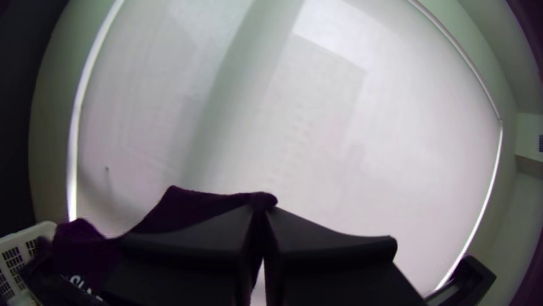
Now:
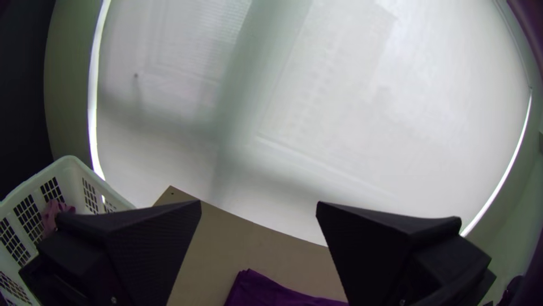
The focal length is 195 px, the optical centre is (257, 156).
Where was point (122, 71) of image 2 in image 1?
[95, 161]
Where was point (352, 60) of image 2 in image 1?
[292, 172]
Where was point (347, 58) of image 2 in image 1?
[287, 170]
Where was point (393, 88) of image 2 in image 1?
[335, 190]
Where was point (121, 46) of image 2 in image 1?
[95, 138]
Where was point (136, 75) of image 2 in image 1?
[106, 168]
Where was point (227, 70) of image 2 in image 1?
[181, 182]
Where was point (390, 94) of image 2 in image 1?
[332, 197]
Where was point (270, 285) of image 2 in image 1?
out of view
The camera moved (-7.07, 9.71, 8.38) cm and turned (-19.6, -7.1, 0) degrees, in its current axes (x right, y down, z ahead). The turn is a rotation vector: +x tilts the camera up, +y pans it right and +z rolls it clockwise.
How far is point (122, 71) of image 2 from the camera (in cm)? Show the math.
In image 1: (95, 161)
Lens distortion: too large to triangulate
Depth ≈ 43.7 cm
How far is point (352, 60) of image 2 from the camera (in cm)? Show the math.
In image 1: (292, 172)
Lens distortion: too large to triangulate
Depth ≈ 36.9 cm
